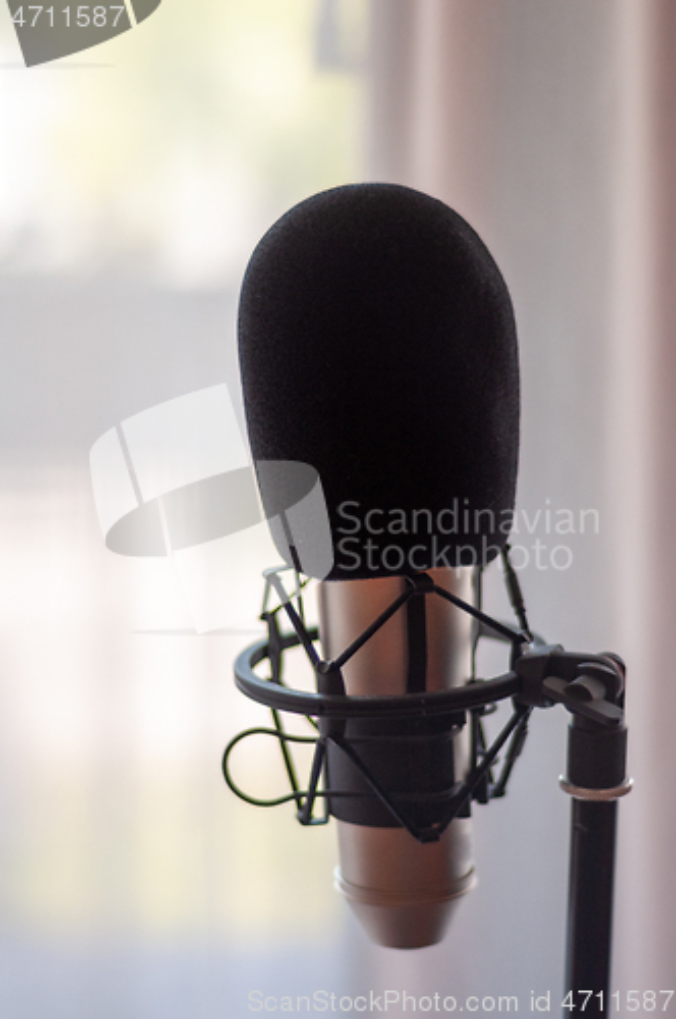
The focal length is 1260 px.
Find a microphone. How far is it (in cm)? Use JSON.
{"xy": [385, 502], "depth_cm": 35.7}
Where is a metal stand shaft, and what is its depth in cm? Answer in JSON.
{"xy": [591, 905], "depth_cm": 35.5}
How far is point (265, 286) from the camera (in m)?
0.364
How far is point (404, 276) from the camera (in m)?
0.354
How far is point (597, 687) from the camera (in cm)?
35.0
